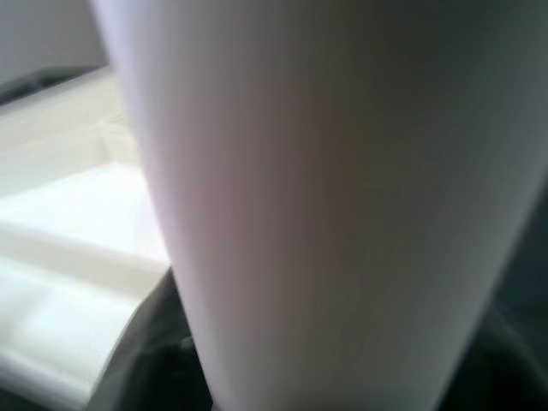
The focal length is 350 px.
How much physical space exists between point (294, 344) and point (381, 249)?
24mm

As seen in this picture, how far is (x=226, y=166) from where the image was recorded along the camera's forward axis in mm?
50

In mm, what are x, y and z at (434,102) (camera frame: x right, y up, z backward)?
(20, 12, -42)

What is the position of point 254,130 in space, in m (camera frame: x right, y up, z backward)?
(-0.003, 0.009, -0.046)

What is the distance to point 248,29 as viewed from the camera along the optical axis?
42 millimetres

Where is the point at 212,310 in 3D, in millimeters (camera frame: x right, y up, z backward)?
(-11, -20, -62)

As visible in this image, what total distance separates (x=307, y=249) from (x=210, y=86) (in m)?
0.027

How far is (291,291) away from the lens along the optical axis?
5.5 cm

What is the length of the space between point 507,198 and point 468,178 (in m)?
0.022

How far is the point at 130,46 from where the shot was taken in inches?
2.36

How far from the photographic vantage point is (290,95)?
0.044 m

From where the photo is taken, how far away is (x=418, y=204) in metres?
0.049

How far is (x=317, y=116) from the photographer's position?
0.044 metres

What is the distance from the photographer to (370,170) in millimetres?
46

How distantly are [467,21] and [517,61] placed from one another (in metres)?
0.011

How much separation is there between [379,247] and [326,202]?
11 mm

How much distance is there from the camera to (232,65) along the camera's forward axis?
4.5cm
